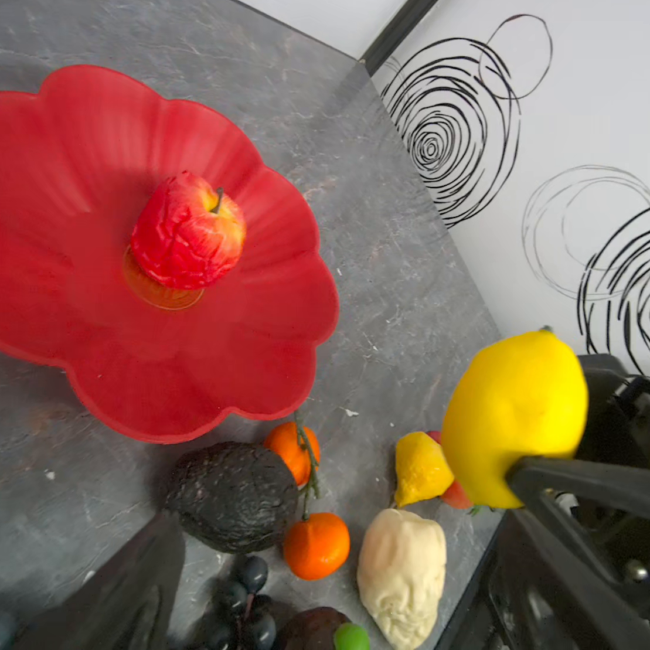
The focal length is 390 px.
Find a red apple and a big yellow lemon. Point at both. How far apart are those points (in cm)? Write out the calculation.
Red apple: pixel (187, 238), depth ≈ 25.3 cm
Big yellow lemon: pixel (515, 416), depth ≈ 17.5 cm
Gap in the image plane ≈ 19.7 cm
Depth gap = 25.3 - 17.5 = 7.8 cm
Straight-line distance = √(gap in the image plane² + depth gap²) = √(19.7² + 7.8²) = 21.2 cm
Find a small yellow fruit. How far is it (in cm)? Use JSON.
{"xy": [418, 467], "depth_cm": 34.7}
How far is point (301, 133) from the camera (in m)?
0.511
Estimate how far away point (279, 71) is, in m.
0.538
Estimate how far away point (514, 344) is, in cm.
19.5
